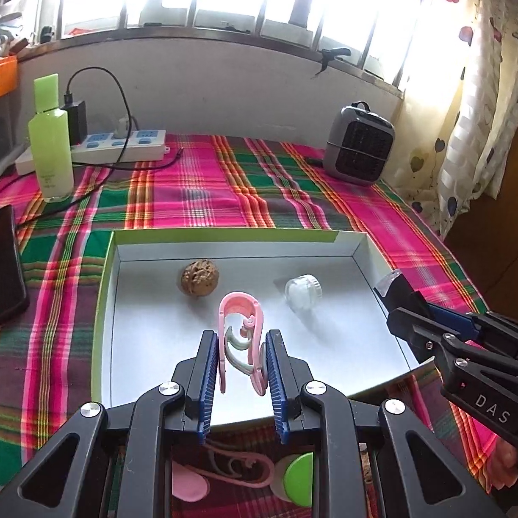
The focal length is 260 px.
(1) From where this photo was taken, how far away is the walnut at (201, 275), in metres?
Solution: The depth is 0.185 m.
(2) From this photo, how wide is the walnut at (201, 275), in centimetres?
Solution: The walnut at (201, 275): about 2.8 cm.
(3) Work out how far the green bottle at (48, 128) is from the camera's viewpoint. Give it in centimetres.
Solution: I'd say 18.8 cm.
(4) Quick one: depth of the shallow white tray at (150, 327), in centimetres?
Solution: Looks like 17.5 cm.
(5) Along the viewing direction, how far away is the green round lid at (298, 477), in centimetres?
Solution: Maybe 10.1 cm.
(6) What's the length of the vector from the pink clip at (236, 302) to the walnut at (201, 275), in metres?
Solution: About 0.067 m.
